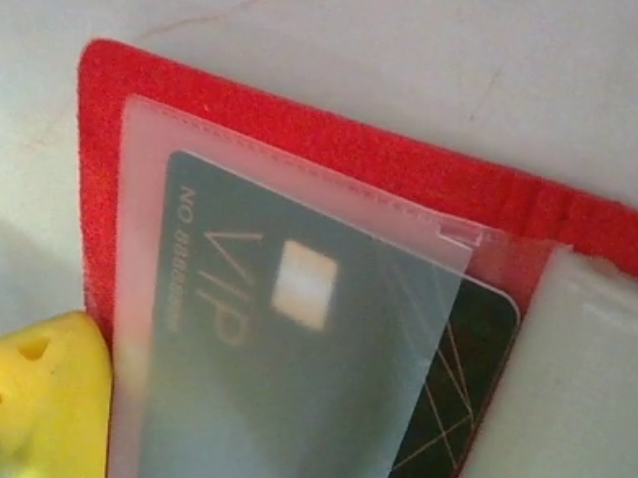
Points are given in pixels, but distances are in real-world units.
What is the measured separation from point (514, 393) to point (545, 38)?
0.135 feet

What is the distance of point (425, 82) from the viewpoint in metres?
0.079

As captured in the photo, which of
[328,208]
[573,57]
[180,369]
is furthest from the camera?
[180,369]

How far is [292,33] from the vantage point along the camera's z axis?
3.51 inches

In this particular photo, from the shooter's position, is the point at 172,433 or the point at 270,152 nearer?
the point at 270,152

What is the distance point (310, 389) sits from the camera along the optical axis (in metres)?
0.098

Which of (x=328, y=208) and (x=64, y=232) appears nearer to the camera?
(x=328, y=208)

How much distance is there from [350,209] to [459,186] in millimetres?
16

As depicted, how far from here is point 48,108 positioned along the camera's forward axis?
0.127m

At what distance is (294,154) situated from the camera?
91mm

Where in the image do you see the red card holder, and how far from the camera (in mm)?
[338,147], 86 mm

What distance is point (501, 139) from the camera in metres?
0.075

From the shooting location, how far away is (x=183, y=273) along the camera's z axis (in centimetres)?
11.1

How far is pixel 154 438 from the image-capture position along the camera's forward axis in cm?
12.7

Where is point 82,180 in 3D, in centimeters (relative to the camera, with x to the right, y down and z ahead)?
(-4.5, -1.1, 12.2)

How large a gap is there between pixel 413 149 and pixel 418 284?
0.056 ft

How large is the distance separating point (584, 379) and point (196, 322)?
0.065 meters

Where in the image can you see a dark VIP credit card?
(469, 376)

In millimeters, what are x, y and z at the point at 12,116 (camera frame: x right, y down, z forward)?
(-64, -25, 135)
